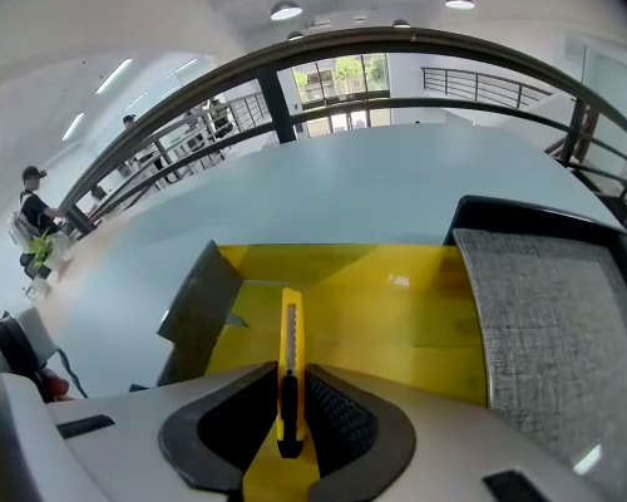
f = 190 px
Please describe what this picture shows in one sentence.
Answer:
A gripper holds a yellow utility knife above a yellow-bottomed open case on a pale table, with dark railings and a bright indoor space behind.
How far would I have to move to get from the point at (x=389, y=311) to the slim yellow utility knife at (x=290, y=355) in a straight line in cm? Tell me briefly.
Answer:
Around 7.1 centimetres, point to point.
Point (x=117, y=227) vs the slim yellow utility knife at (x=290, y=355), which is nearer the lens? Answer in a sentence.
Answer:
The slim yellow utility knife at (x=290, y=355) is closer.
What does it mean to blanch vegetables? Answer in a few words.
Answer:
Boil briefly, then chill quickly
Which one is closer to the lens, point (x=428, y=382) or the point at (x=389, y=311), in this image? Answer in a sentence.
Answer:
Point (x=428, y=382) is nearer the lens.
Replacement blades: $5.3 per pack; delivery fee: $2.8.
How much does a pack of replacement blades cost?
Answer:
A pack of replacement blades costs $5.3.
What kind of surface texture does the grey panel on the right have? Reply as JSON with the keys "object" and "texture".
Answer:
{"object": "grey panel", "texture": "woven, fabric-like"}
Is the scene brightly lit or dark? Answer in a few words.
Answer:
Brightly lit
